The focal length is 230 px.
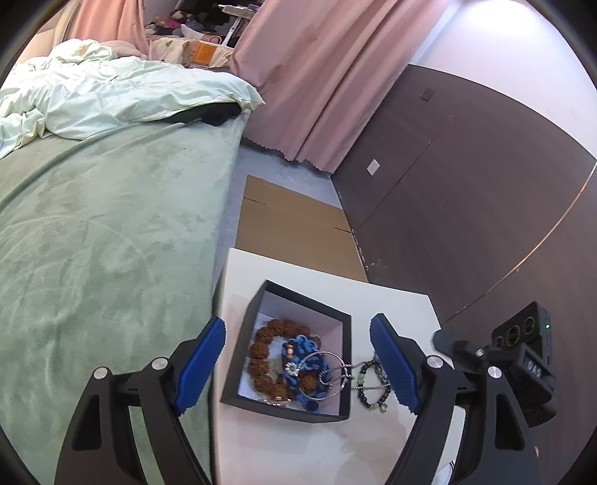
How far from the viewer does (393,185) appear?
1152mm

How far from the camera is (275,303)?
0.243 m

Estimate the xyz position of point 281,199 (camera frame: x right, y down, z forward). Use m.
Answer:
(-0.100, -0.329, 1.307)

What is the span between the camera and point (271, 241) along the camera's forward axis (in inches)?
40.91

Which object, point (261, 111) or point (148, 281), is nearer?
point (148, 281)

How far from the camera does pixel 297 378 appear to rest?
0.207 meters

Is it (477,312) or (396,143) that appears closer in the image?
(477,312)

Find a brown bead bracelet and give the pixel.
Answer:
[260, 354]

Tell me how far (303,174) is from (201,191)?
4.662ft

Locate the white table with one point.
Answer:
(298,276)

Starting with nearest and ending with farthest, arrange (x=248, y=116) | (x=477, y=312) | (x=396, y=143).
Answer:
1. (x=477, y=312)
2. (x=248, y=116)
3. (x=396, y=143)

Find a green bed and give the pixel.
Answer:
[93, 242]

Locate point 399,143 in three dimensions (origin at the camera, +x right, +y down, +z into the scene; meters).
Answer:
(0.598, -0.666, 1.157)

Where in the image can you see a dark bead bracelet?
(369, 388)

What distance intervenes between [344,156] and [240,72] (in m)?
1.034

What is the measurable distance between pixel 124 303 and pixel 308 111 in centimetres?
153.0

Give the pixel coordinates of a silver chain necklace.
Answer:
(336, 373)

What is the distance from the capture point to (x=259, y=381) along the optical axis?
0.193 m

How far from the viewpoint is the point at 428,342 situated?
1.232 ft

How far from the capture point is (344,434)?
8.00 inches

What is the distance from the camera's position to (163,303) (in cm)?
21.3

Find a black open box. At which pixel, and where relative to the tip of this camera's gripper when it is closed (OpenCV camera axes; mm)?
[345,344], offset (50, 60, 96)

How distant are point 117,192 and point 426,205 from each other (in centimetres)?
110.5
